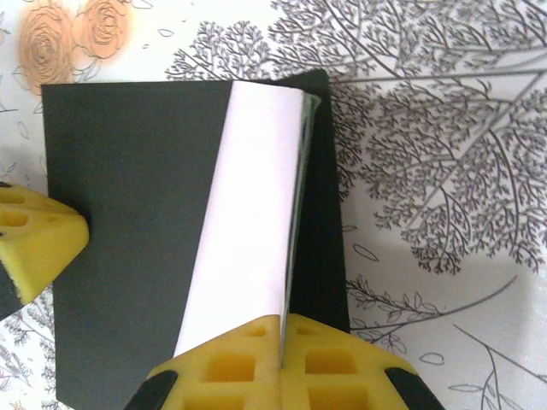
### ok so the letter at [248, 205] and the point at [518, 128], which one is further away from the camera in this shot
The letter at [248, 205]

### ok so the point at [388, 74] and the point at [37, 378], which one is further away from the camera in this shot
The point at [37, 378]

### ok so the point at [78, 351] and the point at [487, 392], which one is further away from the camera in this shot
The point at [78, 351]

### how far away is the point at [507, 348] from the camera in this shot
~9.6 cm

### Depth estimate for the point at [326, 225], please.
~11.1 cm

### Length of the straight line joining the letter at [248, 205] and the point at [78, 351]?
~13.8 cm

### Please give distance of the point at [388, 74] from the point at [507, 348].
~8.7 cm

